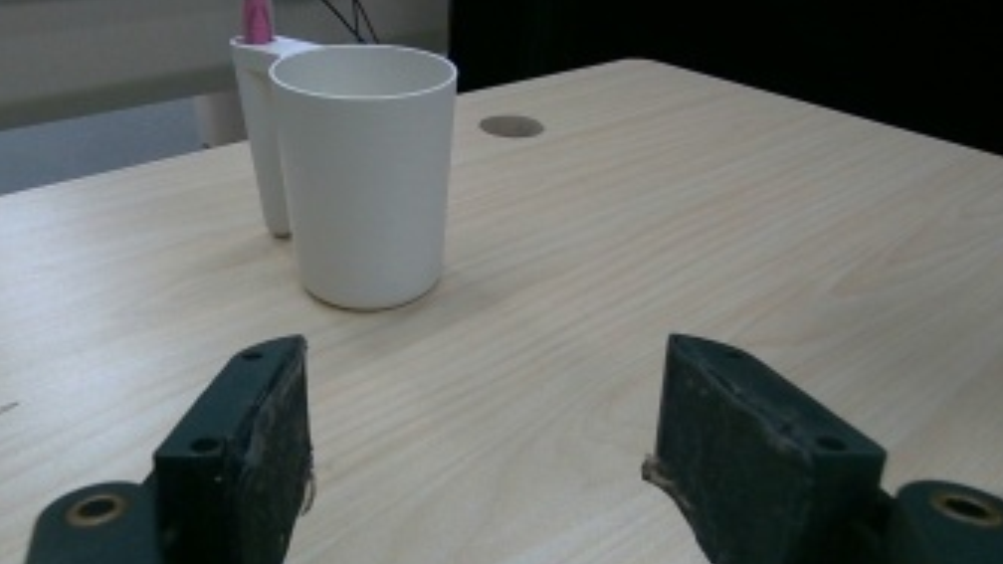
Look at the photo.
Q: What's the physical length of the white cup?
Options: 4.6 inches | 1.5 inches | 2.6 inches | 0.8 inches
A: 4.6 inches
Q: Guess how far the narrow white holder is from the lens.
Options: 11.9 inches | 19.5 inches
A: 11.9 inches
Q: For my lab report, what is the width of the white cup?
Options: 1.6 inches | 2.7 inches
A: 2.7 inches
Q: What's the z-distance of the white cup from the camera?
Options: 32.7 inches | 9.6 inches | 17.8 inches | 5.2 inches
A: 9.6 inches
Q: need distance the white cup at (365, 168) to the narrow white holder at (258, 123)
Options: 3.5 inches | 16.7 inches | 7.6 inches
A: 3.5 inches
